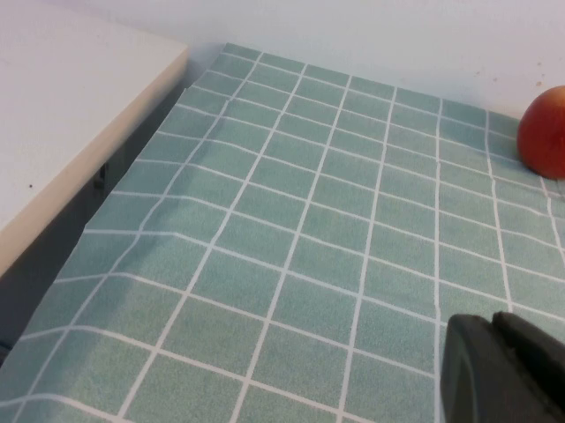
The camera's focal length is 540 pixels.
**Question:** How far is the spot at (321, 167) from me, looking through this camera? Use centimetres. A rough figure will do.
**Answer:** 45

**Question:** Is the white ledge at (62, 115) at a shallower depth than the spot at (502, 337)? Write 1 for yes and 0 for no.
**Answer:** 0

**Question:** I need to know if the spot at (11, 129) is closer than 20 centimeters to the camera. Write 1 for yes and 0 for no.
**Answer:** 0

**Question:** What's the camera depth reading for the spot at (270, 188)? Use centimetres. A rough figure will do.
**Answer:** 41

